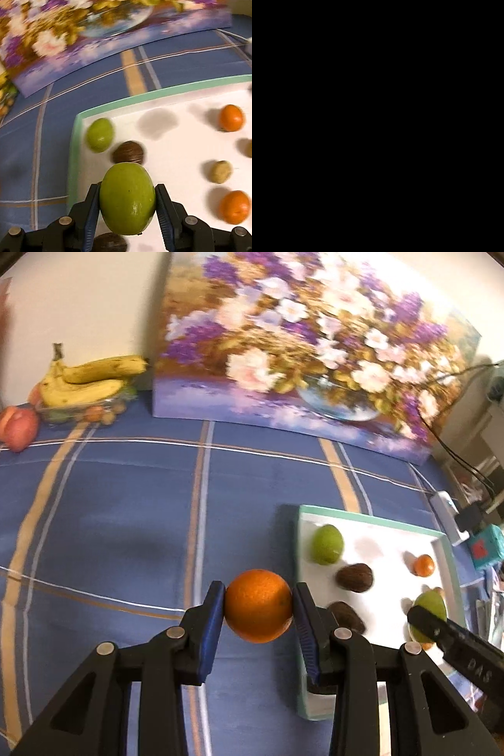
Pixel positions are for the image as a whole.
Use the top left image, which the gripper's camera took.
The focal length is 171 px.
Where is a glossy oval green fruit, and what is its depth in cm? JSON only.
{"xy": [127, 198], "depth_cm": 9.6}
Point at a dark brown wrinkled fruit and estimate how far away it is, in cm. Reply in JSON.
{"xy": [108, 247], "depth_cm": 15.2}
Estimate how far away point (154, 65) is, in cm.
28.6
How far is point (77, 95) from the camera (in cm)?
32.0
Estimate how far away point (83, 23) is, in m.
0.289
